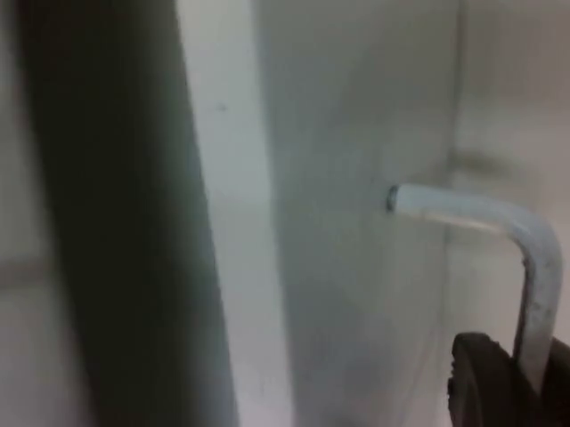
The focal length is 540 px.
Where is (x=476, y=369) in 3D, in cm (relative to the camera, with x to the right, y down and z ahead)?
(3.4, 2.7, 10.0)

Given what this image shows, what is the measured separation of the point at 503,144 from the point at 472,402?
0.193 ft

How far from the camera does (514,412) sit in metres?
0.09

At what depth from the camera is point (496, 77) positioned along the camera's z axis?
0.398ft

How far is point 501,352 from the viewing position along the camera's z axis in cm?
10.6

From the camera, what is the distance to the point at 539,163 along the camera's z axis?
4.83 inches

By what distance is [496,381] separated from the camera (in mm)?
95

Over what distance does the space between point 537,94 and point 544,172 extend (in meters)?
0.02

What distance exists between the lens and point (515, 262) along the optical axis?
135 millimetres

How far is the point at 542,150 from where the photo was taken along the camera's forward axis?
121 mm

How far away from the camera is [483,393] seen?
91 mm

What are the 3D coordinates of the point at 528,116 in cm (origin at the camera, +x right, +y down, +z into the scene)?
(5.2, -2.3, 12.0)

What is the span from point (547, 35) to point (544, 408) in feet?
0.24

